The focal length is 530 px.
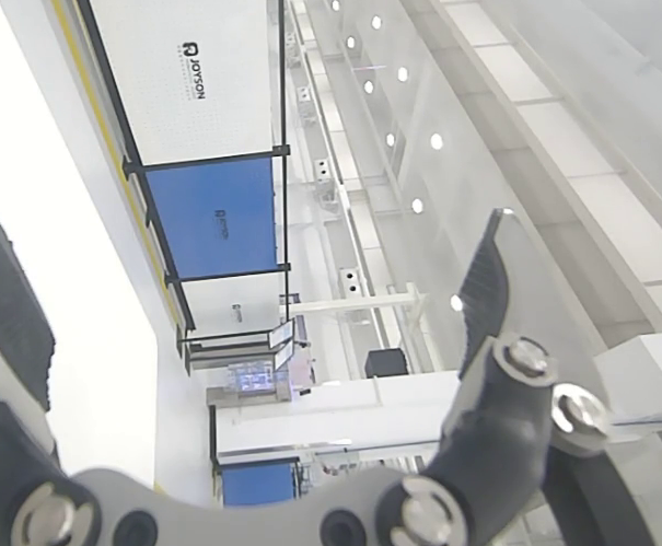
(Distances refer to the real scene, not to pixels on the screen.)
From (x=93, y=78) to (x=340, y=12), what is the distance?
16.336 ft

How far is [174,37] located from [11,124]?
1.859 metres

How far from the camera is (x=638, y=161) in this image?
11.735 feet

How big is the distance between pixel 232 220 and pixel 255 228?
0.499 ft

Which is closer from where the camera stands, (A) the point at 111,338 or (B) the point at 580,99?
(A) the point at 111,338

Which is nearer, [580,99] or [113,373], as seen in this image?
[113,373]

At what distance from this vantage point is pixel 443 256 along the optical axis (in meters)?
5.231

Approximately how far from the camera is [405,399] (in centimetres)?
459.5

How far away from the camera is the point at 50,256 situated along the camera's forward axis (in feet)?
1.643

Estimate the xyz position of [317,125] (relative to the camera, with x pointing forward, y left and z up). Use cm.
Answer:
(633.8, 15.1, 190.7)

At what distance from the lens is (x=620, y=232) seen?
3362 millimetres

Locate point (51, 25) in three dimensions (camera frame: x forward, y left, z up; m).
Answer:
(1.789, 1.161, 1.027)

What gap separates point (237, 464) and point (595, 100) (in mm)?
3946

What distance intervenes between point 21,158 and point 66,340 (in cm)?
21.3

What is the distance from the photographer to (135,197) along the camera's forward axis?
8.131 ft

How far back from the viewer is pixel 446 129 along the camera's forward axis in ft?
15.895

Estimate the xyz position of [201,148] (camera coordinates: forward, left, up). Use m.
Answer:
(2.371, 0.637, 0.615)

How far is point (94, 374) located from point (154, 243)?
7.835 ft

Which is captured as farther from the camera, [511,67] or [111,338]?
[511,67]

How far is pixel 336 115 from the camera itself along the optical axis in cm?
632.5

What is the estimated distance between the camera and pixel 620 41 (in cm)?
351.7
